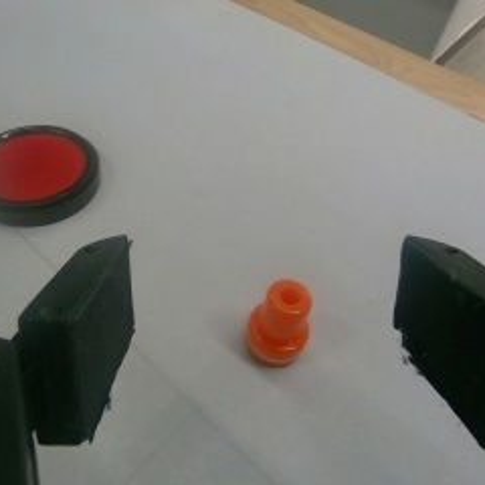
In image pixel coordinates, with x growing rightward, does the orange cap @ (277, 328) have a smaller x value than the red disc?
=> no
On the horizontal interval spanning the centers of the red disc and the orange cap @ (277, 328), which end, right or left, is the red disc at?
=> left
